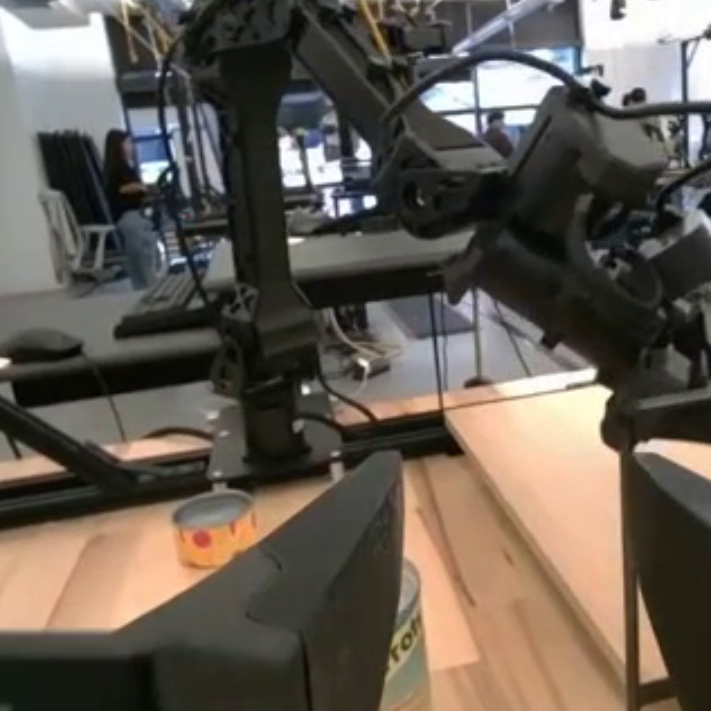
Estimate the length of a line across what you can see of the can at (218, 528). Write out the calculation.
Actual size ≈ 5.7 cm
Opposite edges: (177, 536), (254, 522)
Size in the image = √((254 - 177)² + (536 - 522)²) = 78 px
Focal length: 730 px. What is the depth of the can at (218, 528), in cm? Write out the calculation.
Distance from the camera = focal length × actual size / size in the image = 730 × 5.7 / 78 = 53.3 cm
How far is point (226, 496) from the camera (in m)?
0.595
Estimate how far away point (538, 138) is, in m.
0.413
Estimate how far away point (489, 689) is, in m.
0.401
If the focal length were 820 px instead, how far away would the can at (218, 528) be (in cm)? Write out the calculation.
Distance from the camera = focal length × actual size / size in the image = 820 × 5.7 / 78 = 59.9 cm
